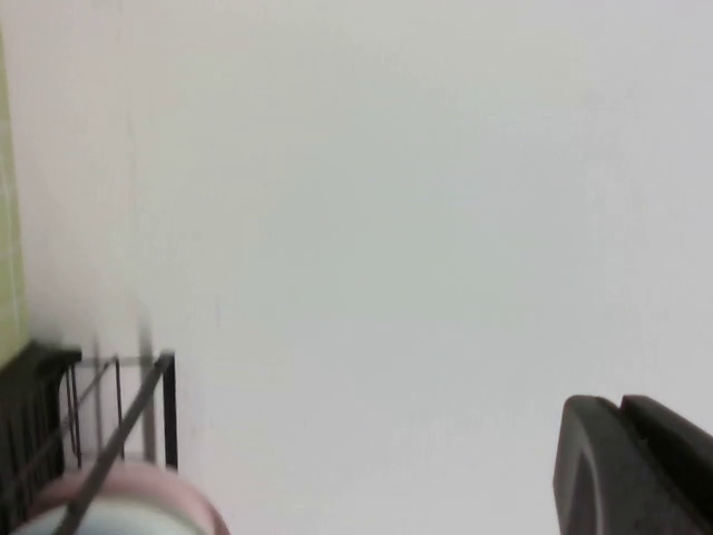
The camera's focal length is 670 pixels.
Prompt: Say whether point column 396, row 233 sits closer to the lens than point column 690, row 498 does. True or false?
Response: false

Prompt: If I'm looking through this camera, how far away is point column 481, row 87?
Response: 61.2 centimeters

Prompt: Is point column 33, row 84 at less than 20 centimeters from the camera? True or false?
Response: false

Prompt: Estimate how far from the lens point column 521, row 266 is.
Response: 64.9 centimeters

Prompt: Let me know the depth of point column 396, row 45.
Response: 60.5 centimeters

